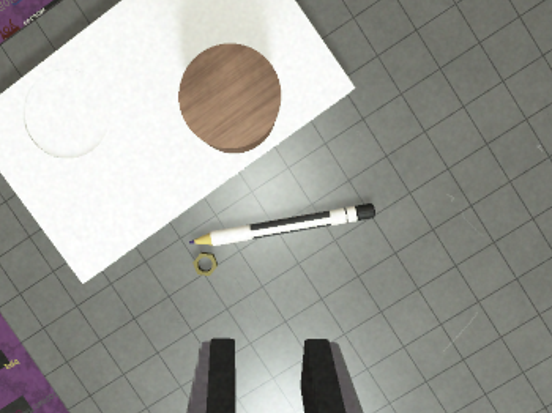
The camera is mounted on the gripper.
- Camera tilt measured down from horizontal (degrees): 86
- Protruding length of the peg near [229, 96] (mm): 50
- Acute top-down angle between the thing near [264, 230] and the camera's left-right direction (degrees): 10
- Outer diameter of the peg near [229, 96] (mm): 48
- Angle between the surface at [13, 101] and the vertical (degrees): 90
